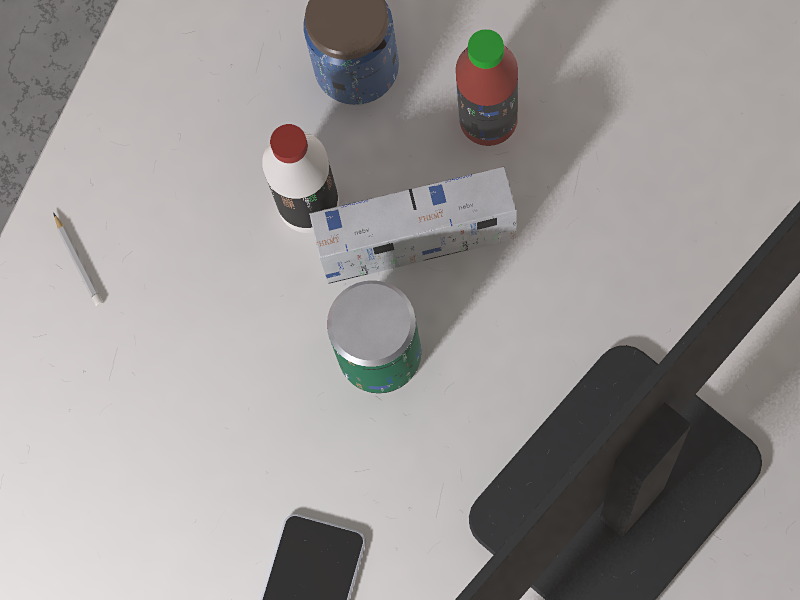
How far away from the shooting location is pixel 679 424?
1.38m

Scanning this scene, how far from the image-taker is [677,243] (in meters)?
1.70

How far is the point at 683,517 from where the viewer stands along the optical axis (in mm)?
1629

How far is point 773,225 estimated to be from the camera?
170.4 centimetres

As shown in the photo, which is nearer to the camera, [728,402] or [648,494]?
[648,494]

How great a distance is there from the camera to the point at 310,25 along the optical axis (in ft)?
5.42

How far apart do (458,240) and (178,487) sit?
0.33m

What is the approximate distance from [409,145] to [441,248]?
113mm

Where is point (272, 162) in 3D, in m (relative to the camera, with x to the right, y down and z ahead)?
(-0.107, -0.115, 1.603)

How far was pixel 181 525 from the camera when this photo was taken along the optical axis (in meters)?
1.66

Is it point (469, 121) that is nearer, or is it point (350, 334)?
point (350, 334)

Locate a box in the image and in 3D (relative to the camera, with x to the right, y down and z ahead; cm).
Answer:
(415,225), at (1.3, -6.4, 163.7)

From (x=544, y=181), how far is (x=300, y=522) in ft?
1.24

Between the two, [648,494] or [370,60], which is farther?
[370,60]

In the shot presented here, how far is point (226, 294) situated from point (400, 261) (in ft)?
0.52

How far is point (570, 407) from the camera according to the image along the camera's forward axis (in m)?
1.66

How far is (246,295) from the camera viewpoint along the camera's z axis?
171.4 cm

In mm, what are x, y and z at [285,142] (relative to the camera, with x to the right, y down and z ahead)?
(-94, -130, 1576)
